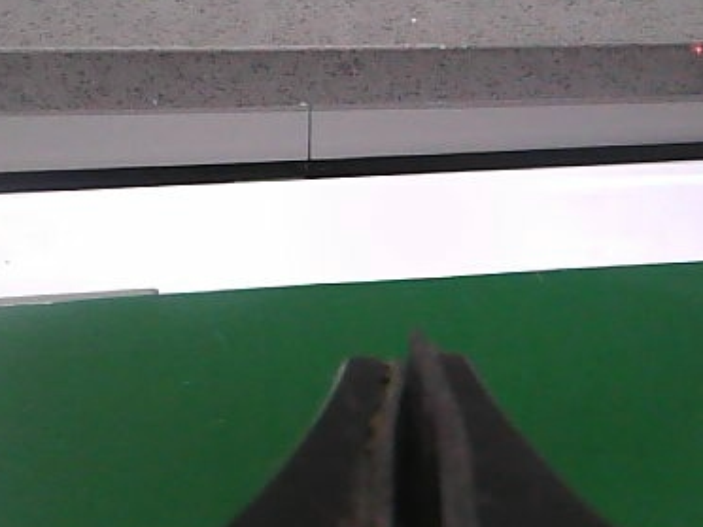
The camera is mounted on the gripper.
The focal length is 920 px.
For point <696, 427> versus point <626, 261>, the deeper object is point <626, 261>.
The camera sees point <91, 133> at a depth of 550 mm.
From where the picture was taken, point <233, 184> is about 579 mm away.
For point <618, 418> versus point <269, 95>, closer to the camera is point <618, 418>.
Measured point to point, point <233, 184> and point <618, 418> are 300 mm apart.
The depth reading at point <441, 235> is 550 mm.
